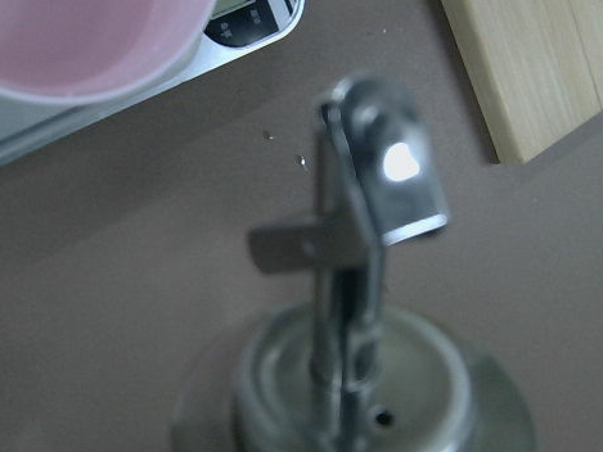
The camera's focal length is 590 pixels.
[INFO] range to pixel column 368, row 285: 12.1 cm
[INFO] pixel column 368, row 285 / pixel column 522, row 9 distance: 24.5 cm
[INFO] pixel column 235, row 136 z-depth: 27.0 cm
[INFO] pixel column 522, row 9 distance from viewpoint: 30.9 cm
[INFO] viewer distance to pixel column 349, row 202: 11.0 cm
